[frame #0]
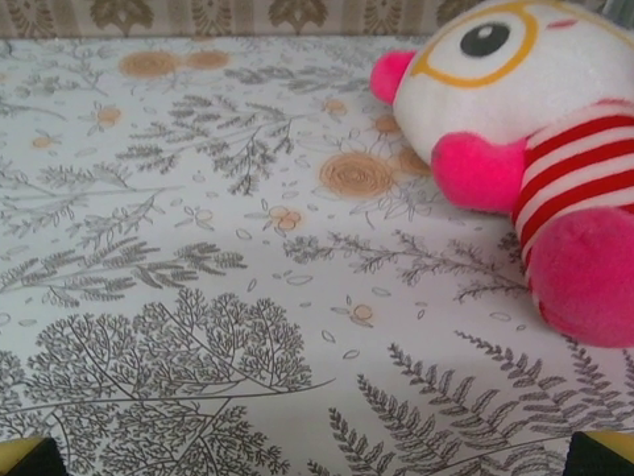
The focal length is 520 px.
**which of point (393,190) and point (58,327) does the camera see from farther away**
Point (393,190).

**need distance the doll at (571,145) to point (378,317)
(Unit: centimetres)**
Around 10.2cm.

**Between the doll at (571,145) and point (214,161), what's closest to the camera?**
The doll at (571,145).

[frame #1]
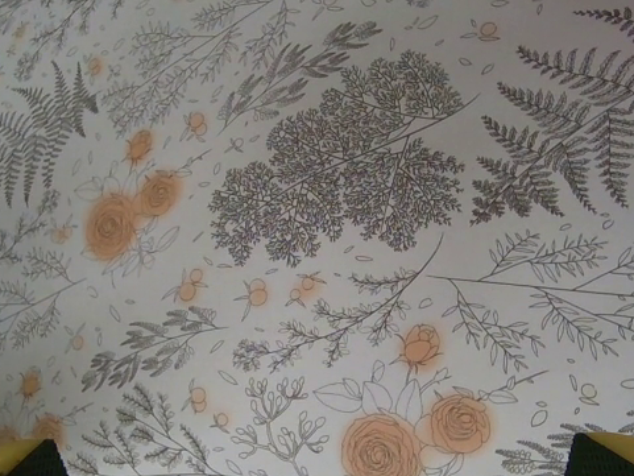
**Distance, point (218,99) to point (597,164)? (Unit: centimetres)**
Around 21.4cm.

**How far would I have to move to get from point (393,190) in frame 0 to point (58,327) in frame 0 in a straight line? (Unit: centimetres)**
Around 17.3cm.

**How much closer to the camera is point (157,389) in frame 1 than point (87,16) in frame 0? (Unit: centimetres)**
11.0cm.

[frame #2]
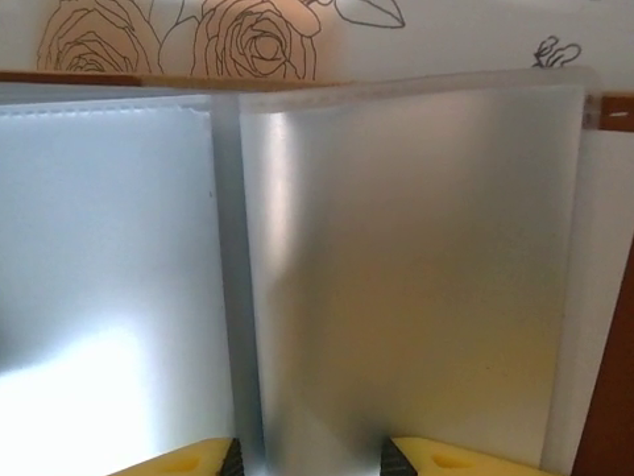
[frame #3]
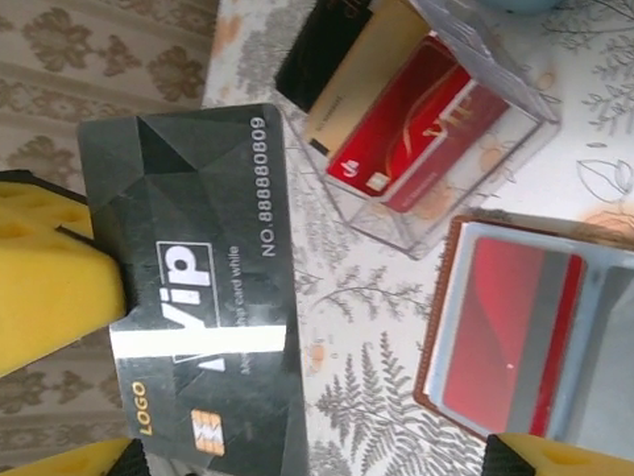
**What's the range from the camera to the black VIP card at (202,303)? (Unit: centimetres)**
Around 11.4cm.

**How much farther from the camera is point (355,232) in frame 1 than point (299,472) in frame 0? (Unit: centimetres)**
10.2cm.

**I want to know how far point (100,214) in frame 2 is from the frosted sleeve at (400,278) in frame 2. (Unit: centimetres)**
Around 4.8cm.

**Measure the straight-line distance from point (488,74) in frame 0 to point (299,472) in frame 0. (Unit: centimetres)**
Around 18.0cm.

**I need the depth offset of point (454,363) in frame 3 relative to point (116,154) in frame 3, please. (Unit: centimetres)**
Around 13.8cm.

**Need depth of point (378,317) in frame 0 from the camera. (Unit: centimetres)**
Around 21.7cm.

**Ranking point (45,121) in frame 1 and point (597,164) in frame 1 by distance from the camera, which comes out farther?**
Point (45,121) in frame 1.

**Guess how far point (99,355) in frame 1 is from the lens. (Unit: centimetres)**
Around 31.9cm.

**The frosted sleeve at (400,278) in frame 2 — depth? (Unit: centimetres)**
Around 7.5cm.

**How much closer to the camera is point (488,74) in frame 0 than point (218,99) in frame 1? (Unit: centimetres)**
9.4cm.

